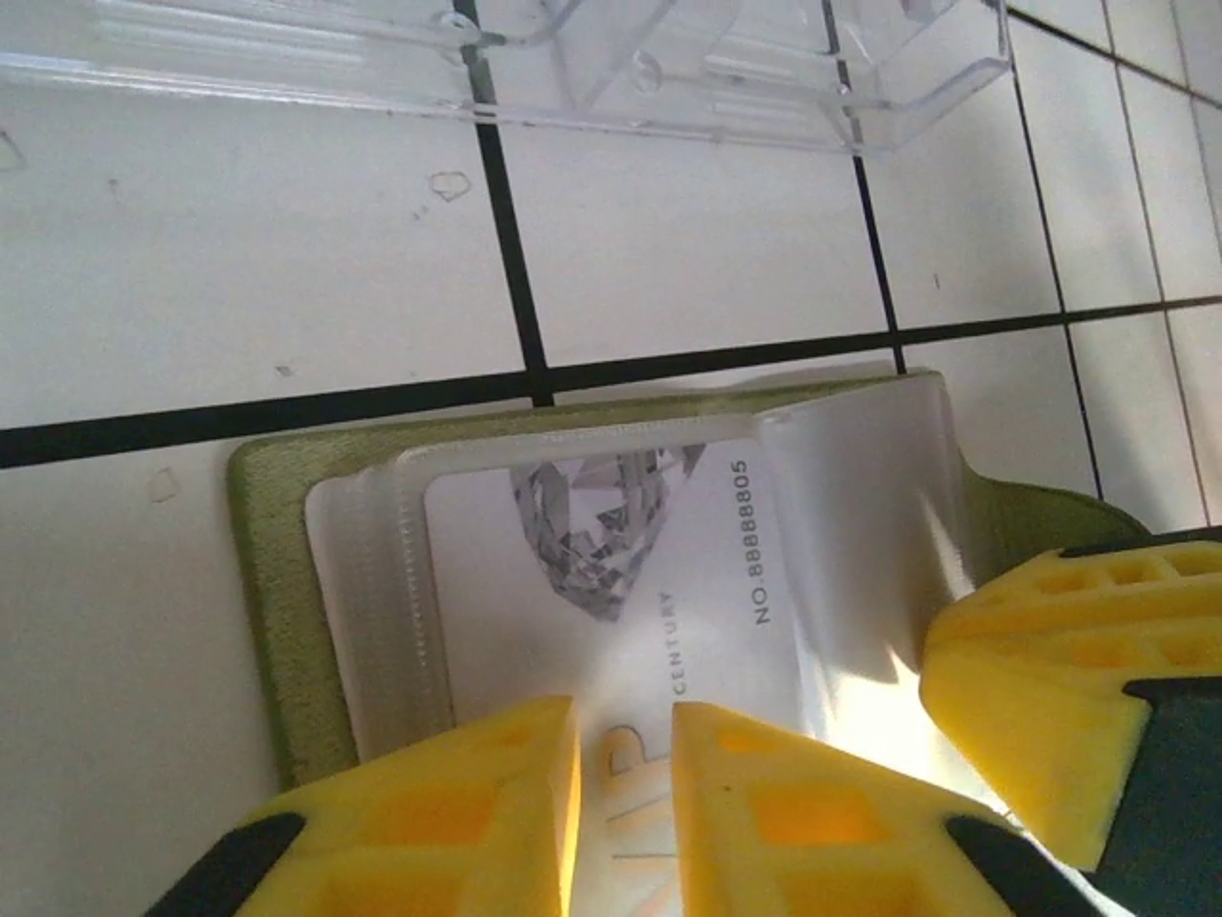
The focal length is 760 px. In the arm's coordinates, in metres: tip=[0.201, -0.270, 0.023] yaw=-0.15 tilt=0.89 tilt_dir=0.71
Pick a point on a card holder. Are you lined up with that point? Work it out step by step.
Card holder: at (270, 575)
Where the gripper would land, going straight down: (595, 732)
Error right in the picture: about -0.038 m
Error up in the picture: about 0.021 m
Picture right, in the arm's axes = (cos(yaw), sin(yaw)) = (cos(-0.15), sin(-0.15)) = (0.989, -0.149)
Picture up, in the arm's axes = (-sin(yaw), cos(yaw)) = (0.149, 0.989)
Move = error right * picture right + error up * picture up = -0.038 * (0.989, -0.149) + 0.021 * (0.149, 0.989) = (-0.034, 0.026) m
Target = tip + move = (0.201, -0.270) + (-0.034, 0.026) = (0.167, -0.244) m
Distance to move = sqrt((-0.034)^2 + 0.026^2) = 0.043 m
Lined up (within 0.02 m)? 0.043 >= 0.02, so no
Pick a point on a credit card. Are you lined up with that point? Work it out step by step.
Credit card: at (631, 554)
Where the gripper would land, going straight down: (595, 732)
Error right in the picture: about 0.006 m
Error up in the picture: about 0.023 m
Picture right, in the arm's axes = (cos(yaw), sin(yaw)) = (cos(-0.15), sin(-0.15)) = (0.989, -0.149)
Picture up, in the arm's axes = (-sin(yaw), cos(yaw)) = (0.149, 0.989)
Move = error right * picture right + error up * picture up = 0.006 * (0.989, -0.149) + 0.023 * (0.149, 0.989) = (0.009, 0.022) m
Target = tip + move = (0.201, -0.270) + (0.009, 0.022) = (0.210, -0.248) m
Distance to move = sqrt(0.009^2 + 0.022^2) = 0.024 m
Lined up (within 0.02 m)? 0.024 >= 0.02, so no
